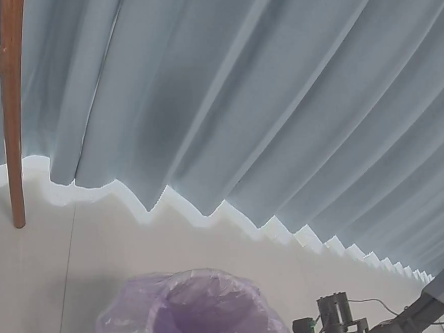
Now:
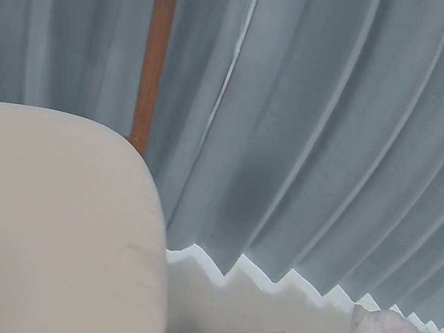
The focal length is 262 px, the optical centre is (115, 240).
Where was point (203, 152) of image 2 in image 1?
[107, 68]
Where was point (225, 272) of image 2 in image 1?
[149, 207]
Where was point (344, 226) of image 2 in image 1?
[278, 153]
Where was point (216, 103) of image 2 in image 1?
[117, 8]
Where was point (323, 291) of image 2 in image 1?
[259, 223]
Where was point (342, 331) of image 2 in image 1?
[279, 265]
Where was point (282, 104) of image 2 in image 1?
[201, 12]
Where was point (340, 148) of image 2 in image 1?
[271, 64]
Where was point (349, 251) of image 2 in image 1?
[284, 181]
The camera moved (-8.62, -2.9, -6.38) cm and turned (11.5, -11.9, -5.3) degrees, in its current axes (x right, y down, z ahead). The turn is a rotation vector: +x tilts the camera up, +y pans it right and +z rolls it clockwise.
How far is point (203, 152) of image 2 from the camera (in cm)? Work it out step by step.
Same point in image 1: (107, 68)
Lens distortion: too large to triangulate
Depth ~ 53.5 cm
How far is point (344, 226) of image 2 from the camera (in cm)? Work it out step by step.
Same point in image 1: (278, 153)
Lens distortion: too large to triangulate
Depth ~ 62.1 cm
